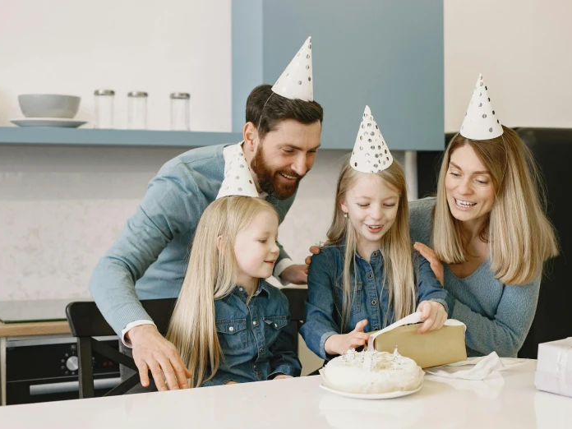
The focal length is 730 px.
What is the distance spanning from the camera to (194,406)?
3.66ft

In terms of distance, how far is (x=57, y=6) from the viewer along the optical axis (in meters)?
2.49

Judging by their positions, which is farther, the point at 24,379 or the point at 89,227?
the point at 89,227

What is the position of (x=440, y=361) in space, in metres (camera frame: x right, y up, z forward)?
(0.28, -0.27, 1.33)

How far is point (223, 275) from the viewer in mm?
1611

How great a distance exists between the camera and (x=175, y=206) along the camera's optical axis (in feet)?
5.77

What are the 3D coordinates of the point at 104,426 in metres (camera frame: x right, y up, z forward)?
(-0.25, -0.30, 1.02)

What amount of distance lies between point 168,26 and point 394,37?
81 cm

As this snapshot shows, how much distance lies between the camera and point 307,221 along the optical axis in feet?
9.33

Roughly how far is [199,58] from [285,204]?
34.3 inches

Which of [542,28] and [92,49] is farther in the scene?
[542,28]

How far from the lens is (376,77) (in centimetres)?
252

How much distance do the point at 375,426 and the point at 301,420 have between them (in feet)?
0.35

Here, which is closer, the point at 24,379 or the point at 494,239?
the point at 494,239

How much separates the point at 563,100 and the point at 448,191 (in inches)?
73.5

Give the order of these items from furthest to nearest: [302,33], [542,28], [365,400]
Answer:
1. [542,28]
2. [302,33]
3. [365,400]

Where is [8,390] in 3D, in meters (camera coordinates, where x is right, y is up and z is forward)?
(-0.79, -0.50, 2.11)

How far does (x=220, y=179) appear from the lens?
188 centimetres

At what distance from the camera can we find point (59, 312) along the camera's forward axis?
7.38 ft

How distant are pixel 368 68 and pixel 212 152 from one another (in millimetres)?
846

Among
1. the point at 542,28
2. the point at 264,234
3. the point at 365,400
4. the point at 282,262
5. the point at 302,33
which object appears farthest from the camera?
the point at 542,28

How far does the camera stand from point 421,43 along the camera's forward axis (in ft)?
8.45

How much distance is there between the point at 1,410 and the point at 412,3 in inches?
78.1
